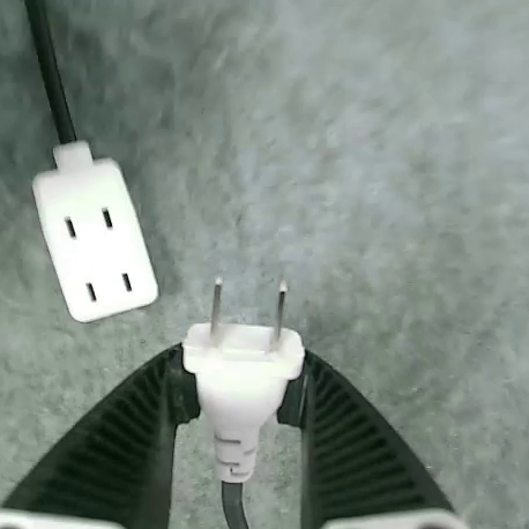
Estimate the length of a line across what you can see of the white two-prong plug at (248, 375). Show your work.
True size ~ 2.4 cm
Edges: (198, 390), (303, 359)
Size in pixels = sqrt((303 - 198)**2 + (390 - 359)**2) = 109 px
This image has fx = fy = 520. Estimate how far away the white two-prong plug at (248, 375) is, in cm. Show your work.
Depth = focal length * true size / size in pixels = 520 * 2.4 / 109 = 11.4 cm
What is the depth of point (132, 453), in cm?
9.0
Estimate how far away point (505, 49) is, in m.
0.214
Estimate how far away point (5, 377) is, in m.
0.190
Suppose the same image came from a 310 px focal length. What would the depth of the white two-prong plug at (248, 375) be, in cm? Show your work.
Depth = focal length * true size / size in pixels = 310 * 2.4 / 109 = 6.8 cm
